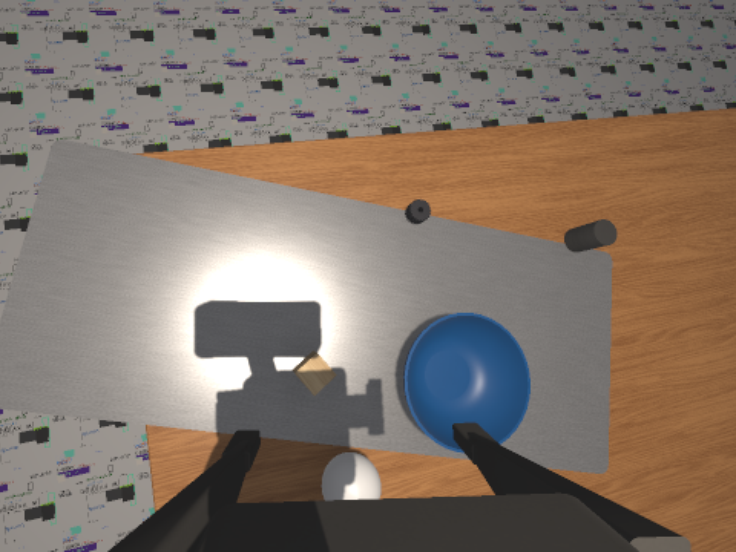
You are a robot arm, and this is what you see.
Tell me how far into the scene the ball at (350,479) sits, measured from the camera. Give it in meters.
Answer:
About 0.319 metres.
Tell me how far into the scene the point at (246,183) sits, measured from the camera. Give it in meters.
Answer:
About 0.377 metres.
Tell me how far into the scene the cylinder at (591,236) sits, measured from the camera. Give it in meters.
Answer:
About 0.453 metres.
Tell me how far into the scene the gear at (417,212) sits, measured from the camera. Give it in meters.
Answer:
About 0.416 metres.
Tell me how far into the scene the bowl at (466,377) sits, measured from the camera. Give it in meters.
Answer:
About 0.418 metres.
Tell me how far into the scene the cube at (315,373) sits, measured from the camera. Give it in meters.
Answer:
About 0.343 metres.
